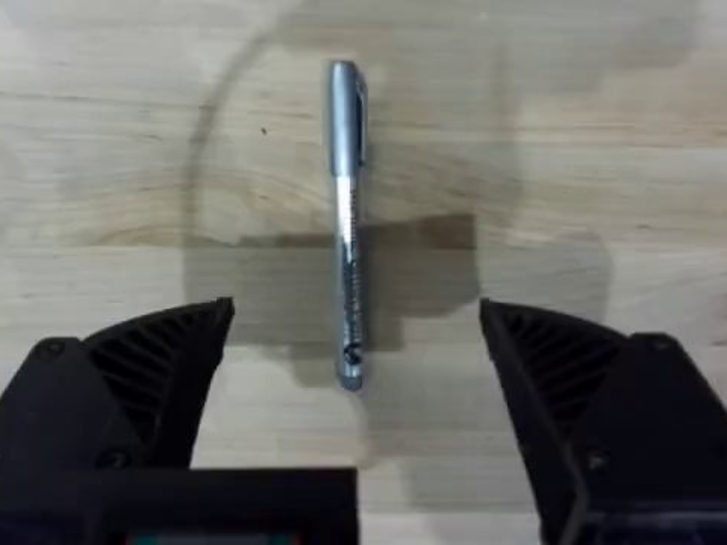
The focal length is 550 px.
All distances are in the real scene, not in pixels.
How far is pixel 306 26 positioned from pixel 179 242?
4.19 inches

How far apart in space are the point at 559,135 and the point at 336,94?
96 millimetres

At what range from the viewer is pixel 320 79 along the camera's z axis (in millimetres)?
227

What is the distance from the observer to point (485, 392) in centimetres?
26.6

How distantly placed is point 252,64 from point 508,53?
105mm

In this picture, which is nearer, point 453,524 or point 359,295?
point 359,295

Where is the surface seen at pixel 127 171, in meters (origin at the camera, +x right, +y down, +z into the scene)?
(-0.101, -0.043, 0.234)

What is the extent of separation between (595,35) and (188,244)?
0.631ft

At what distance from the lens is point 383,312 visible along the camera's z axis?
25.4 cm

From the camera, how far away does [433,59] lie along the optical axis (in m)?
0.227

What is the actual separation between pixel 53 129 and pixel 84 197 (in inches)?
1.19

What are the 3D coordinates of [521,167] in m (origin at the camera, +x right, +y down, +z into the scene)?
(0.068, -0.045, 0.239)

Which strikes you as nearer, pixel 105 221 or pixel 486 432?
pixel 105 221

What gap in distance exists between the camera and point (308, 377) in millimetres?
261

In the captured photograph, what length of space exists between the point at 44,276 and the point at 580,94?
0.806ft

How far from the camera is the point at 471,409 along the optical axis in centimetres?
26.8

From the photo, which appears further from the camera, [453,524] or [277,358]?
[453,524]

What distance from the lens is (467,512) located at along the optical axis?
0.283m

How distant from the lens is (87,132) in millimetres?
229

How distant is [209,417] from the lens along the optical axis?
0.869ft

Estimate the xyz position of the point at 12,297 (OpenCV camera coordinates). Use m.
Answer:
(-0.158, 0.011, 0.246)
